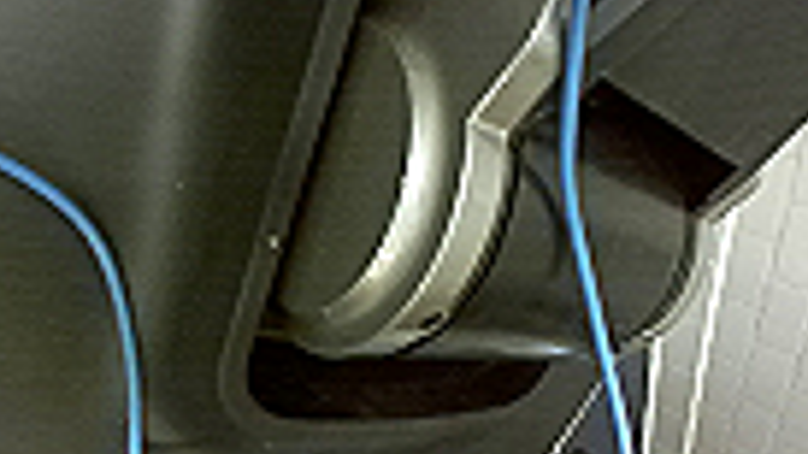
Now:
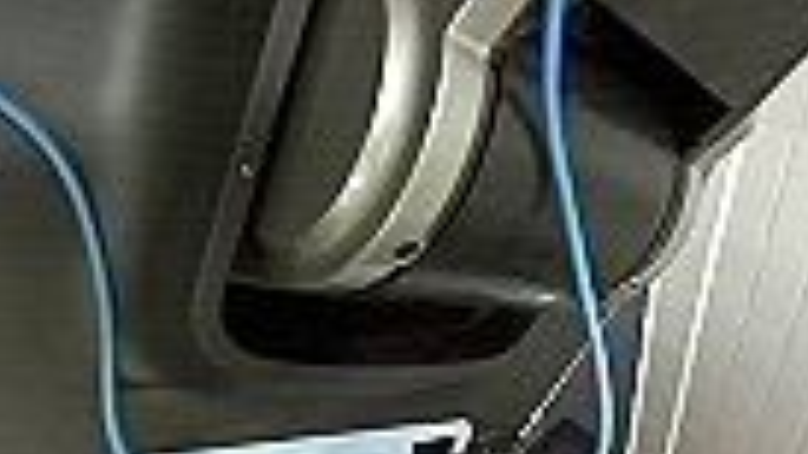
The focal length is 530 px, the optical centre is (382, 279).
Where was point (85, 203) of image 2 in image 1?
[117, 275]
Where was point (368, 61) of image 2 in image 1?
[393, 147]
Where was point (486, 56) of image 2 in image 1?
[506, 139]
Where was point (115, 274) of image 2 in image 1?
[143, 339]
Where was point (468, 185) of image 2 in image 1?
[492, 258]
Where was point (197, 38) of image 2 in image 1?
[225, 115]
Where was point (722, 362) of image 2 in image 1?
[733, 390]
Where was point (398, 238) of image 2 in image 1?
[426, 308]
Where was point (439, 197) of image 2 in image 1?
[463, 271]
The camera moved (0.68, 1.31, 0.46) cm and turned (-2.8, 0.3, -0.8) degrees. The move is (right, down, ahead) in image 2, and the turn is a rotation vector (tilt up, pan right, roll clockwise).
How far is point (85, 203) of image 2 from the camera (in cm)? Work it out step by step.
Same point in image 1: (117, 275)
Lens distortion: small
With the camera's turn undone = (117, 275) rotated by (2.8, -0.3, 0.8) degrees = (113, 245)
Parallax in y = 245 - 203 = 42 px
Pixels from centre = 245 - 279 = -34 px
Depth = (focal length × move down - pixels from centre × move ahead) / parallax = (530 × 1.31 - (-34) × 0.46) / 42 = (694.3 - (-15.64)) / 42 = 709.94 / 42 = 16.9 cm
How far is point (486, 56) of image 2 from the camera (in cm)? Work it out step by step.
Same point in image 1: (506, 139)
Lens distortion: small
With the camera's turn undone = (506, 139) rotated by (2.8, -0.3, 0.8) degrees = (507, 113)
Parallax in y = 113 - 56 = 57 px
Pixels from centre = 113 - 279 = -166 px
Depth = (focal length × move down - pixels from centre × move ahead) / parallax = (530 × 1.31 - (-166) × 0.46) / 57 = (694.3 - (-76.36)) / 57 = 770.66 / 57 = 13.5 cm
